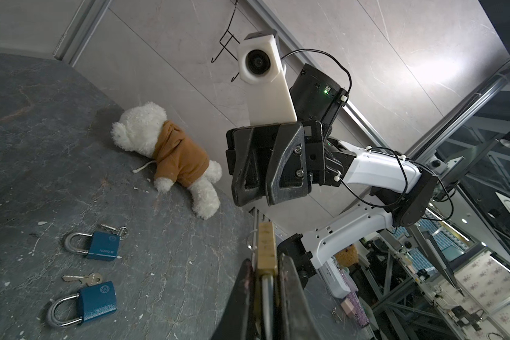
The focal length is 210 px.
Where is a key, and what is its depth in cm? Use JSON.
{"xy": [92, 279], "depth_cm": 27.3}
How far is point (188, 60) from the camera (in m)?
0.635
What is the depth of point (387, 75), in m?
0.659
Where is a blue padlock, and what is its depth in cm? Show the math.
Pixel: (96, 297)
Opposite edges: (76, 293), (86, 321)
Apparent span = sqrt((86 - 76)^2 + (321 - 293)^2) = 30 px
Physical span: about 3.4 cm
Distance from the camera = focal length * physical span / apparent span = 210 * 3.4 / 30 = 23.8 cm
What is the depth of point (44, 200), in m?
0.298
